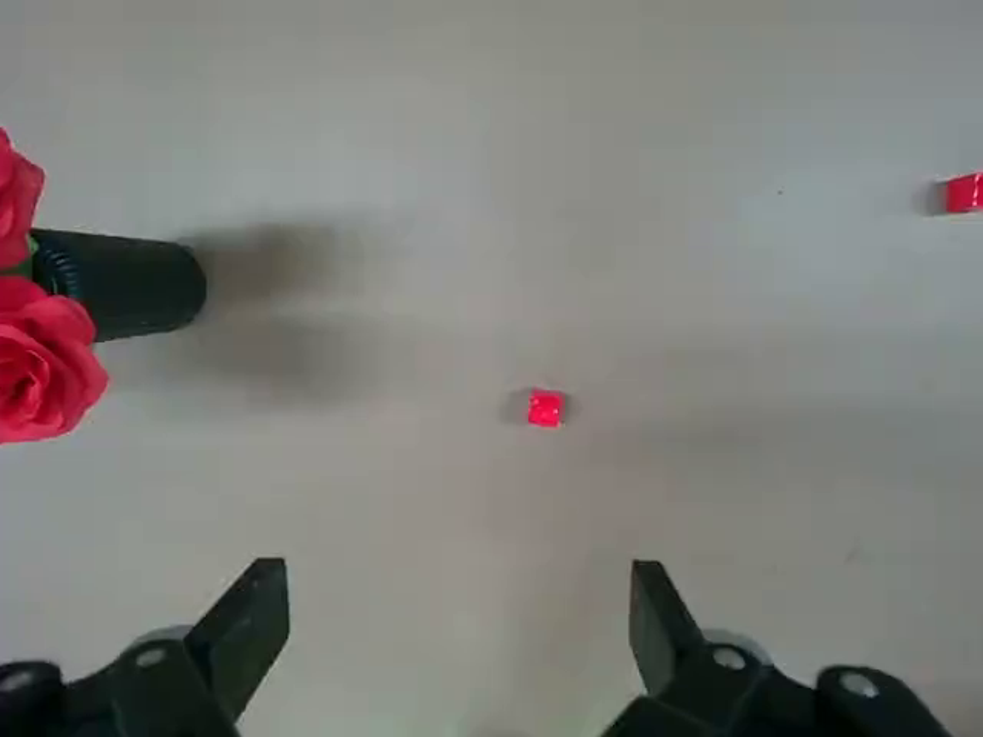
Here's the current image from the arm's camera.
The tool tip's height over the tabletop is 0.48 meters.
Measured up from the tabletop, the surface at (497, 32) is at 0.00 meters.
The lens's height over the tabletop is 0.62 meters.
